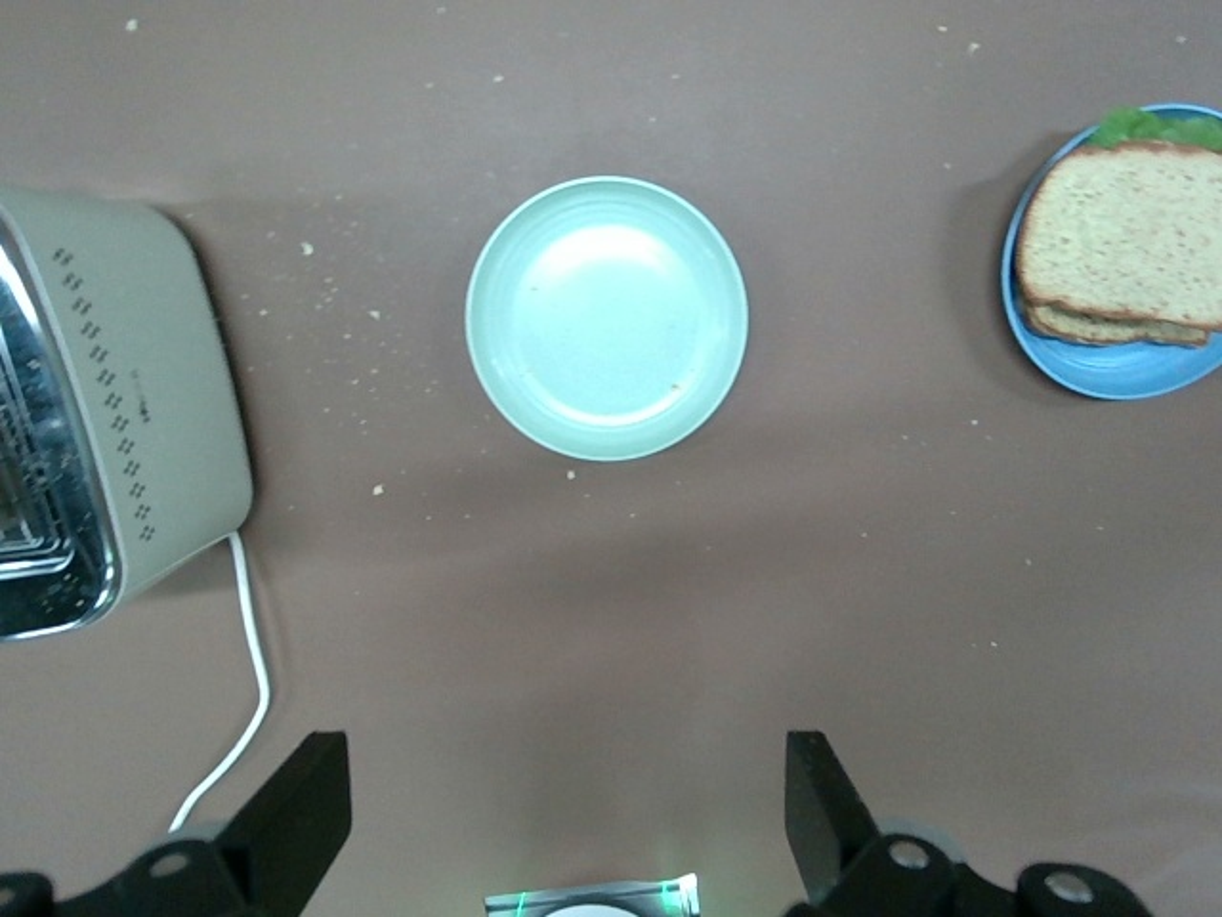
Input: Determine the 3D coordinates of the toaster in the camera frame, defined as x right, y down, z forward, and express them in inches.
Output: -11.0, 0.0, 16.4
